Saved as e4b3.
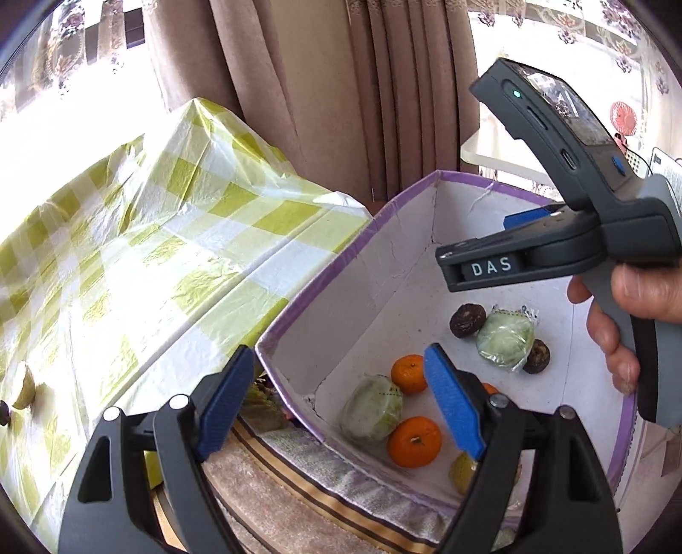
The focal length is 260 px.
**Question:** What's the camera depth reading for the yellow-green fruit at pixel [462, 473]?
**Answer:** approx. 5.8 inches

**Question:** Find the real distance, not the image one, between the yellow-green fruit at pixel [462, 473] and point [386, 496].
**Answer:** approx. 3.7 inches

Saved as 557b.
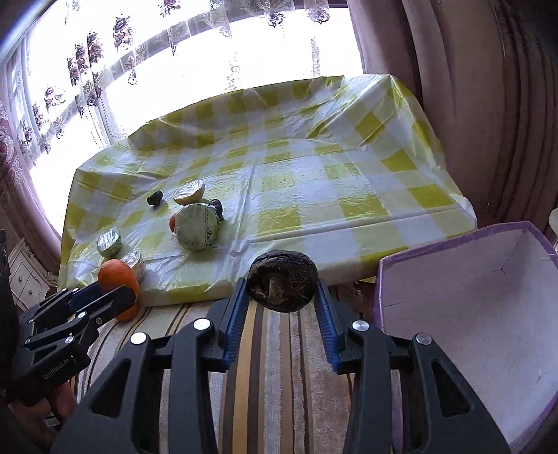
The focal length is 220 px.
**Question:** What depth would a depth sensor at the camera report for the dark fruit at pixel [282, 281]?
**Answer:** approx. 4.2 inches

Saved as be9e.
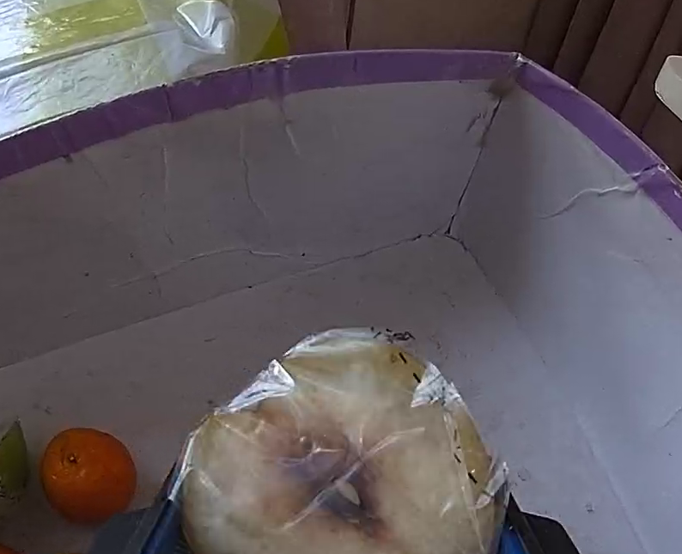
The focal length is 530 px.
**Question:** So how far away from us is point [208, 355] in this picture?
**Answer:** approx. 9.2 inches

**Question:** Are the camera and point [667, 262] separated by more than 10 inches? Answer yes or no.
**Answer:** no

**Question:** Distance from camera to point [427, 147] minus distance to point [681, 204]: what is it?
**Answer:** approx. 2.6 inches

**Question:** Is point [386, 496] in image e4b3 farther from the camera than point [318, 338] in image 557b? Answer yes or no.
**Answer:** no

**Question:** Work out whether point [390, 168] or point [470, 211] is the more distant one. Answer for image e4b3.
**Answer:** point [390, 168]

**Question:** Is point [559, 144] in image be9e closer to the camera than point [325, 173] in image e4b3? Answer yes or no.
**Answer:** yes

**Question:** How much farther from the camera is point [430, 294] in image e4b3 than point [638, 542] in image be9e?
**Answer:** 4.6 inches

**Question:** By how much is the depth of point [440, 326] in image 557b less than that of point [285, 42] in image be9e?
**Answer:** 11.0 inches

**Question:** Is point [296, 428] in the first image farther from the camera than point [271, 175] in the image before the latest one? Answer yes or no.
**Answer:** no

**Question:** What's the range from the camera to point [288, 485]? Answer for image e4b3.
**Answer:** approx. 4.1 inches

